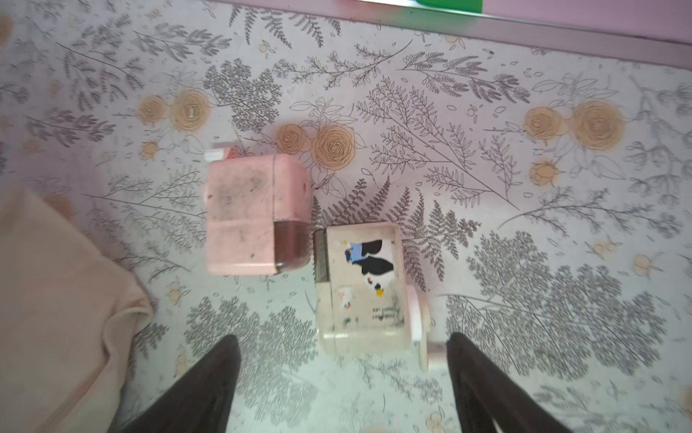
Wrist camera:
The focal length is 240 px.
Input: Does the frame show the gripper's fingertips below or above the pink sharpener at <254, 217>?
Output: The gripper's fingertips appear below the pink sharpener at <254, 217> in the frame.
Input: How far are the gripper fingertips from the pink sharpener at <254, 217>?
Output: 4 inches.
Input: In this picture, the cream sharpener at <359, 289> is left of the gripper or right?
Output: Right.
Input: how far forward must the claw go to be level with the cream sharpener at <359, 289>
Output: 2 inches.
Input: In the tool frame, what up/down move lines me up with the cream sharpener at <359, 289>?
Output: 1 inch down.
